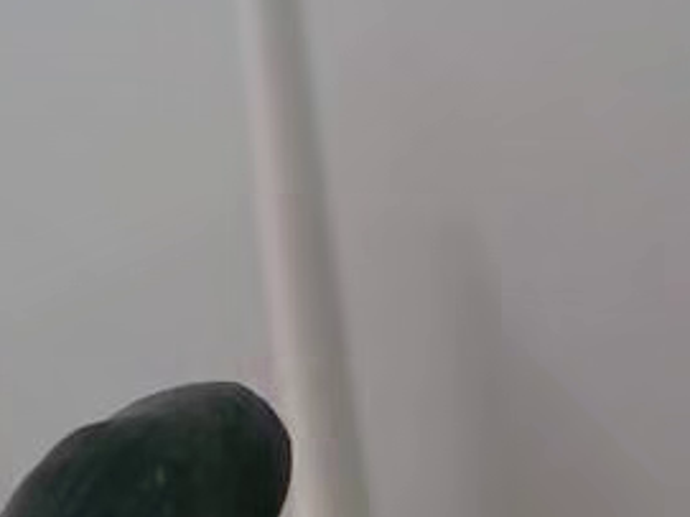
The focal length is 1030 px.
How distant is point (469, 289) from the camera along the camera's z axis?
0.53 metres

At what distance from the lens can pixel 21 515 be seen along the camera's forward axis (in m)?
0.07

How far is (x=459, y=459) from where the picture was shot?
20.67 inches

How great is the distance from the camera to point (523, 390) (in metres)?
0.52

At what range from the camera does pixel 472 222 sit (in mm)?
536

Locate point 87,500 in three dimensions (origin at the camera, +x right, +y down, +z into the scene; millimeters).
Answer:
(-18, 17, 74)

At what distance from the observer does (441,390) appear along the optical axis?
52.8 cm

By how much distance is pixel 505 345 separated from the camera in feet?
1.73

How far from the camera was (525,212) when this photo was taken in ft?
1.74

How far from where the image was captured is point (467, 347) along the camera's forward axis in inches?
20.83
